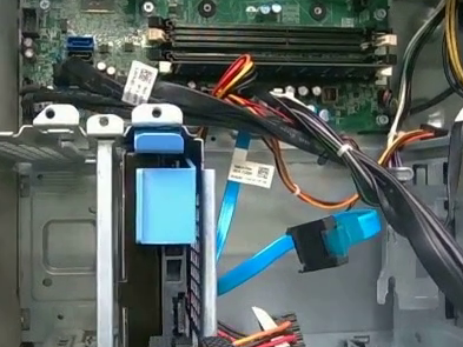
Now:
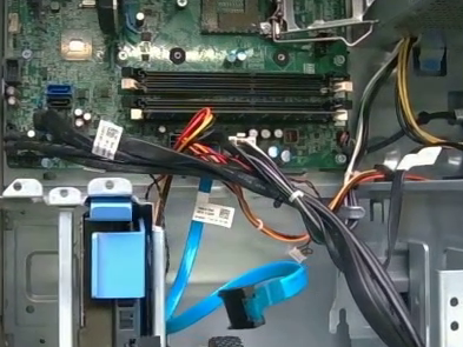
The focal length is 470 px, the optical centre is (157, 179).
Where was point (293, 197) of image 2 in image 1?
[342, 150]
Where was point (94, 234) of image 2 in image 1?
[139, 170]
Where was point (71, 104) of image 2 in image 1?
[93, 58]
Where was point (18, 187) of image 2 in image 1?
[50, 114]
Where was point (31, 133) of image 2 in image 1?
[50, 87]
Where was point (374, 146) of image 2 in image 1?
[416, 108]
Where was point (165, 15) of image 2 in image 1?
out of view
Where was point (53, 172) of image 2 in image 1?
hidden
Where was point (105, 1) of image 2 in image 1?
out of view
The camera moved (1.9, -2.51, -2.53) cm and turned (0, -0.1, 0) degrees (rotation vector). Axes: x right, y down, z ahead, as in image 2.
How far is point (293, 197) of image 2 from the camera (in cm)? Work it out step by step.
In image 1: (342, 150)
Lens distortion: small
Without the rotation = (342, 150) rotated by (0, 0.1, 0) degrees = (343, 150)
Parallax in x = 343 − 293 = 50 px
Pixels from centre = 343 − 157 = 186 px
Depth = (focal length × move right − pixels from centre × move ahead) ÷ parallax = (470 × 1.9 − 186 × (-2.53)) ÷ 50 = (893 − (-470.58)) ÷ 50 = 1363.58 ÷ 50 = 27.3 cm
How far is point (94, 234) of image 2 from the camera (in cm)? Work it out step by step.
In image 1: (139, 170)
Lens distortion: small
Without the rotation = (139, 170) rotated by (0, 0.1, 0) degrees = (140, 170)
Parallax in y = 170 − 234 = -64 px
Pixels from centre = 170 − 179 = -9 px
Depth = (focal length × move down − pixels from centre × move ahead) ÷ parallax = (470 × (-2.51) − (-9) × (-2.53)) ÷ (-64) = (-1179.7 − 22.77) ÷ (-64) = -1202.47 ÷ (-64) = 18.8 cm
